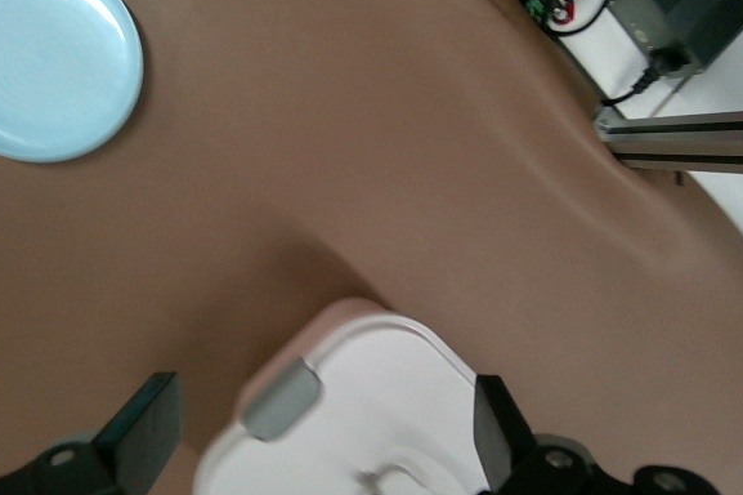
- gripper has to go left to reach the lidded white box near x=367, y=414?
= No.
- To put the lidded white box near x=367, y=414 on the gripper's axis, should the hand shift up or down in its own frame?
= down
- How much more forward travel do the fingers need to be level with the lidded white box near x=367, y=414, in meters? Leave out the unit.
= 0.219
